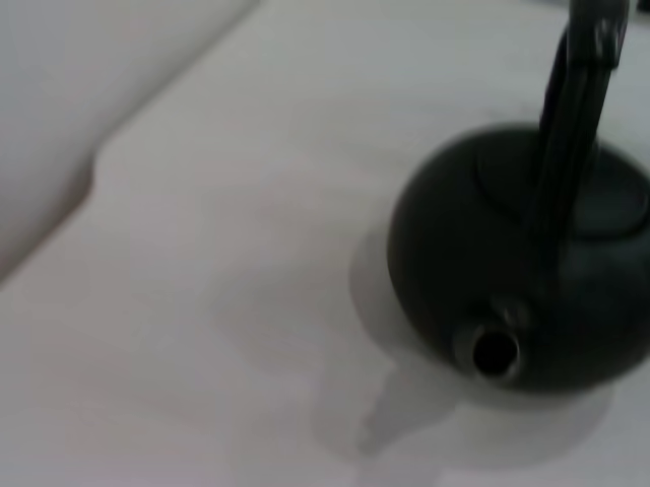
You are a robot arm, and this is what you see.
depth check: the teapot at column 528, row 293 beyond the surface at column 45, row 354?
No
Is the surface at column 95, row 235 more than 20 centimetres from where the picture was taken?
Yes
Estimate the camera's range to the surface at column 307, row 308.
The camera is 31.8 centimetres from the surface at column 307, row 308.
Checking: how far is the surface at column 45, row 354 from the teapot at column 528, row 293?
It comes to 21.6 centimetres.
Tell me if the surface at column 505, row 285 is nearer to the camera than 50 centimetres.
Yes
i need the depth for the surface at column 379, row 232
Roughly 36.1 centimetres.
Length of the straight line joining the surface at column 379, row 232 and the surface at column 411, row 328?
They're about 7.0 centimetres apart.
